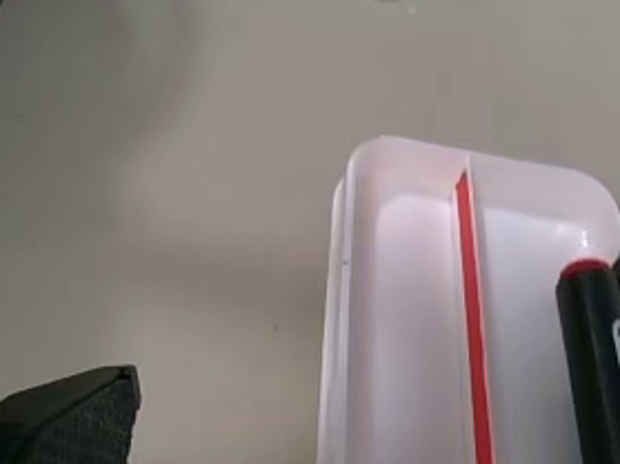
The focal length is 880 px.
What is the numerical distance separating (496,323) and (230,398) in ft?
0.277

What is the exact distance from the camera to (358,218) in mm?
277

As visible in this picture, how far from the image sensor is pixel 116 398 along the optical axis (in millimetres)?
94

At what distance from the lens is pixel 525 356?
0.253 m

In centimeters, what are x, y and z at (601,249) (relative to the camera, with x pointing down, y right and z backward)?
(0.6, 9.5, -28.2)

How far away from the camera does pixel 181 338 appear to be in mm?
241

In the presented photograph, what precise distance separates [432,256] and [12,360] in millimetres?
127

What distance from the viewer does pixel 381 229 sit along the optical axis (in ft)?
0.925

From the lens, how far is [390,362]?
24.5cm

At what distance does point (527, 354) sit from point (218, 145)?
121 millimetres

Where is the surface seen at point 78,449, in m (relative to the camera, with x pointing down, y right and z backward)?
(0.021, -0.022, -0.083)

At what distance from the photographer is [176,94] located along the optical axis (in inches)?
12.25

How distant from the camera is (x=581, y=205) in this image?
28.9 centimetres

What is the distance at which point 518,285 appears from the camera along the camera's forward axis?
10.73 inches

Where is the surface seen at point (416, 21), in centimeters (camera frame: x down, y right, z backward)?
(-8.5, 4.3, -36.1)

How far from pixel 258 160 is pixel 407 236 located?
5.5 cm

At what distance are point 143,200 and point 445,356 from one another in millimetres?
104
